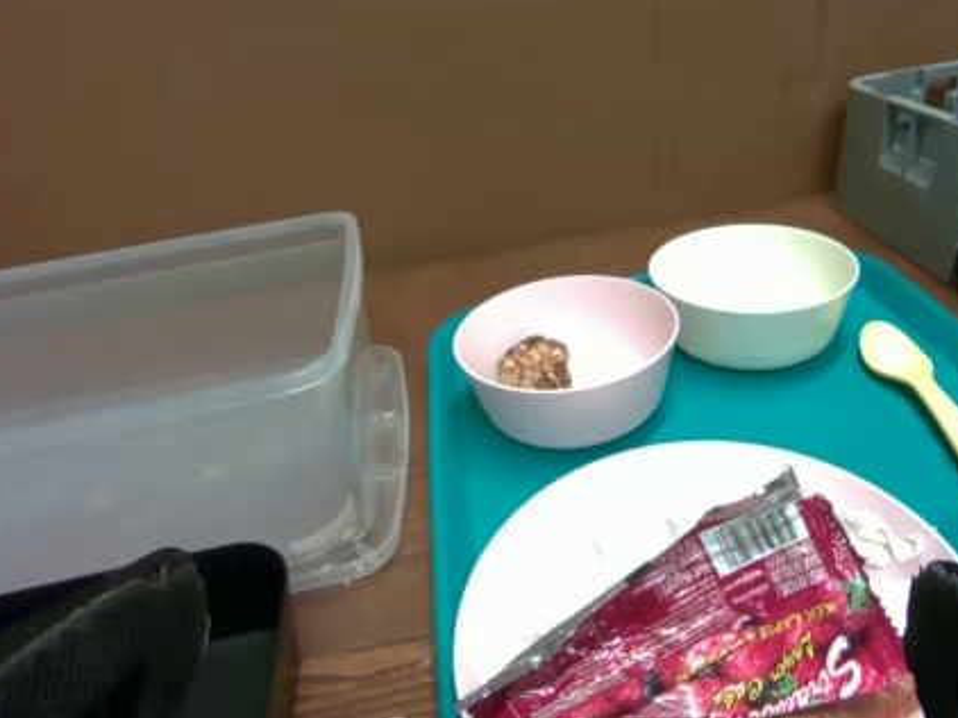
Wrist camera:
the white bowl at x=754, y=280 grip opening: 9 cm
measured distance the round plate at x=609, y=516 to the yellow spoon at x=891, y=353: 19 cm
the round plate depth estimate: 31 cm
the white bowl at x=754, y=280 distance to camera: 47 cm
